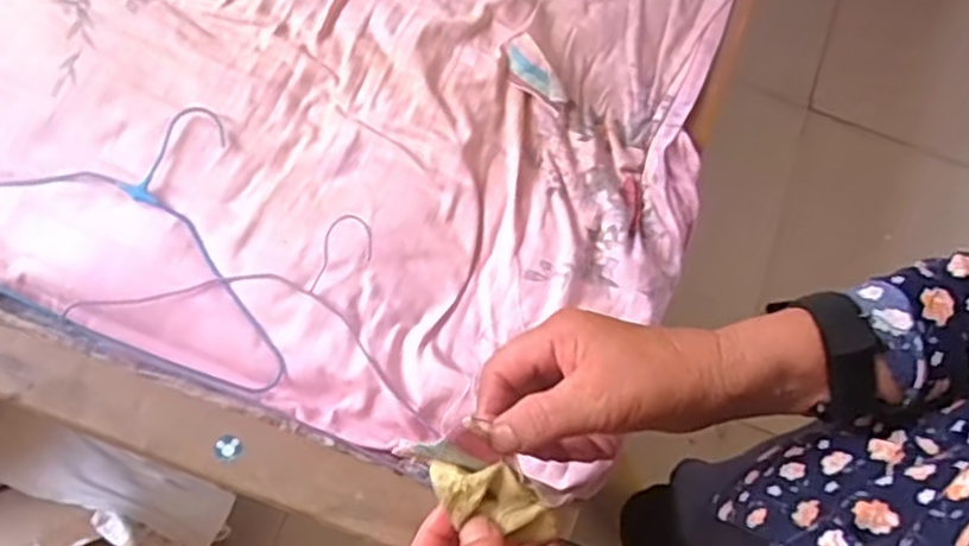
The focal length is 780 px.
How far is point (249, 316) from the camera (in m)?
0.761
